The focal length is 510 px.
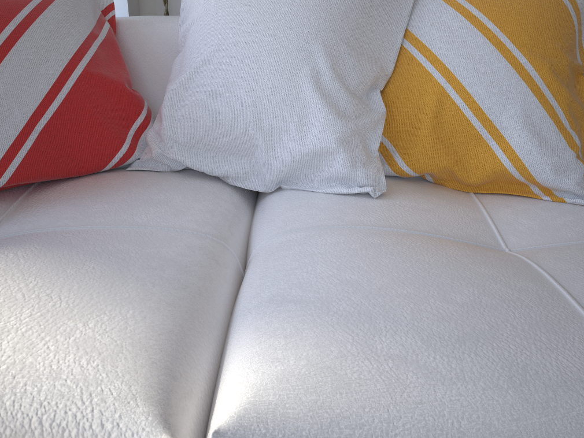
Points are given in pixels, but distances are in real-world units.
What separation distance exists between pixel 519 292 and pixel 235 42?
659 mm

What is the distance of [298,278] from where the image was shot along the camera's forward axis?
64 centimetres

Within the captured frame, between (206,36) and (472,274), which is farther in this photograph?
(206,36)

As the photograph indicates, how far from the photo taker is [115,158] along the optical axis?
1019 millimetres

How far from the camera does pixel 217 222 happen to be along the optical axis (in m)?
0.86

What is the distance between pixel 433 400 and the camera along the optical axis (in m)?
0.46

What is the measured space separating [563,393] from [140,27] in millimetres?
1116

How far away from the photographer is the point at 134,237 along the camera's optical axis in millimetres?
757

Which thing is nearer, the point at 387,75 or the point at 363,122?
the point at 363,122

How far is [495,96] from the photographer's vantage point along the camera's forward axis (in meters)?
0.91

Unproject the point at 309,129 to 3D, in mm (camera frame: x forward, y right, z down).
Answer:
(909, 31, -159)

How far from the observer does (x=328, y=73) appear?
911 millimetres

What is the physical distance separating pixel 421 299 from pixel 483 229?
32 centimetres

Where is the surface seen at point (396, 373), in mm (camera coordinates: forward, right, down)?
(482, 99, 145)

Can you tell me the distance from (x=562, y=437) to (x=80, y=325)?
471mm

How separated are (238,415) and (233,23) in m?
0.76

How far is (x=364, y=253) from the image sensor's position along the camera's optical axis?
69cm

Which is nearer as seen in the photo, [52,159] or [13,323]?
[13,323]

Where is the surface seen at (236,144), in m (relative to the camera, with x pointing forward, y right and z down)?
(0.98, -0.11, -0.14)

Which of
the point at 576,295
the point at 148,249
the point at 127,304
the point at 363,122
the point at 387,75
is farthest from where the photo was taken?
the point at 387,75

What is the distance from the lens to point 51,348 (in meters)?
0.50

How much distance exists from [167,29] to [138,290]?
2.59ft

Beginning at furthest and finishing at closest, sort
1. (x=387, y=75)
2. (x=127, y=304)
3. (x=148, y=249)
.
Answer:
(x=387, y=75) > (x=148, y=249) > (x=127, y=304)
